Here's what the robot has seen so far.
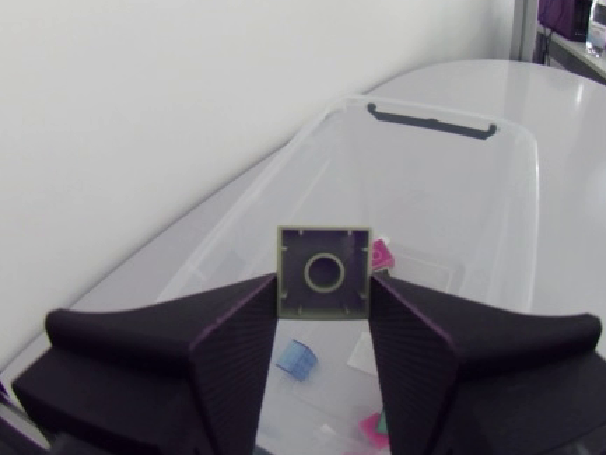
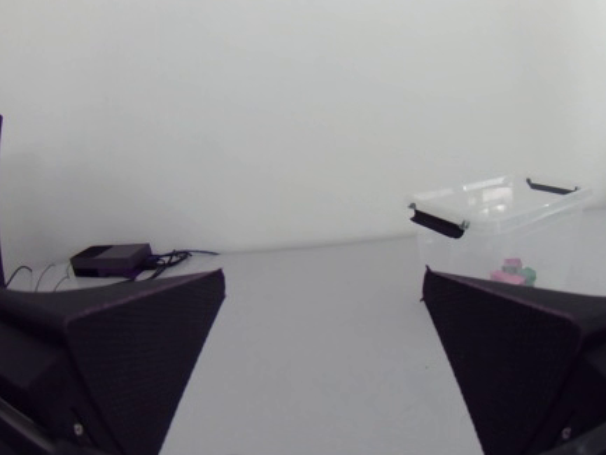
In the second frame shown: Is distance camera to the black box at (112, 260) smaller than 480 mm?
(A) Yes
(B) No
B

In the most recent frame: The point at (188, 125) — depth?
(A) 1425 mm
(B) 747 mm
B

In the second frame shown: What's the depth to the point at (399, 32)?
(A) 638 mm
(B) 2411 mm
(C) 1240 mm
A

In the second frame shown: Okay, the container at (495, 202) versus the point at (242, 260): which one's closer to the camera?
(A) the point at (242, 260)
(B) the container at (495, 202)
B

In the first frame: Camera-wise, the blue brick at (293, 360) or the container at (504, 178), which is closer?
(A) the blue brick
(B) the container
B

